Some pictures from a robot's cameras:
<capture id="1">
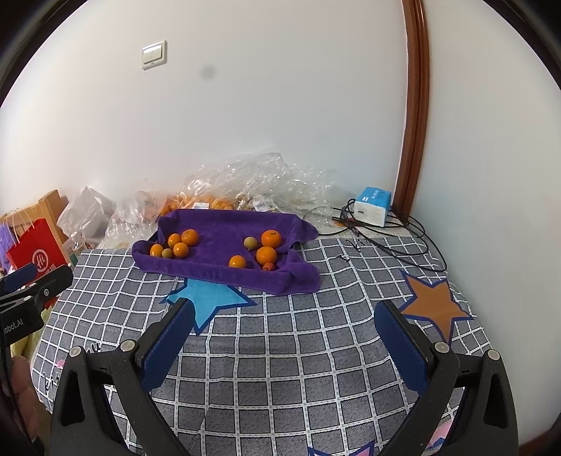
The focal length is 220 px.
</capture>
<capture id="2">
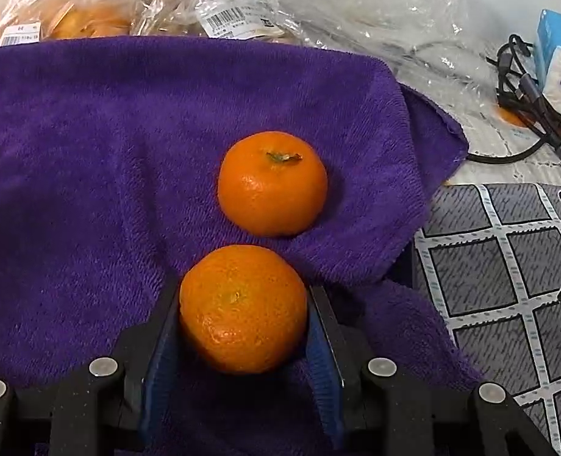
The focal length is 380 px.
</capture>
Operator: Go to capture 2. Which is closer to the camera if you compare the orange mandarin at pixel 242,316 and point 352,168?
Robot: the orange mandarin at pixel 242,316
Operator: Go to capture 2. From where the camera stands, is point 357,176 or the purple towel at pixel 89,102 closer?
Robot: point 357,176
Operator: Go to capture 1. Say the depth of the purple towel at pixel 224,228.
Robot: 521 millimeters
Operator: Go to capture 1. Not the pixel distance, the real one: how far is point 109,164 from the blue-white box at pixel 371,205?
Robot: 893 millimeters
